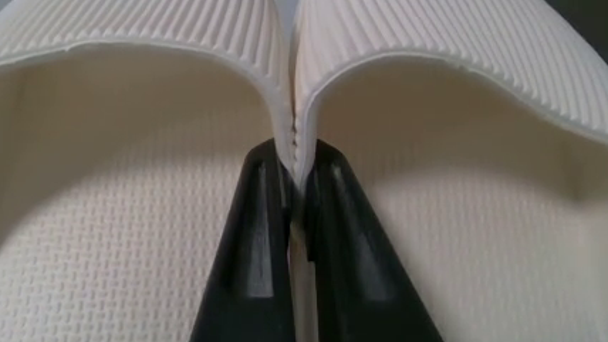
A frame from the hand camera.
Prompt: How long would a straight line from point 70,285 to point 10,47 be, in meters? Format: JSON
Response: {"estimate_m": 0.081}

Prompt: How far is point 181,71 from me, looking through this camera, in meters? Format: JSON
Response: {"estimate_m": 0.209}

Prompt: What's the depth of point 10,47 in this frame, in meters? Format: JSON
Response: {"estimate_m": 0.143}

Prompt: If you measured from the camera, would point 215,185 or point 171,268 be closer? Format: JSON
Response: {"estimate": "point 171,268"}

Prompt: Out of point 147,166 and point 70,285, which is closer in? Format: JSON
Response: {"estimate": "point 70,285"}

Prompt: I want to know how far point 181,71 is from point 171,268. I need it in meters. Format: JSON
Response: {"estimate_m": 0.093}

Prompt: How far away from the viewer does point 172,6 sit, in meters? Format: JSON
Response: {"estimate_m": 0.161}

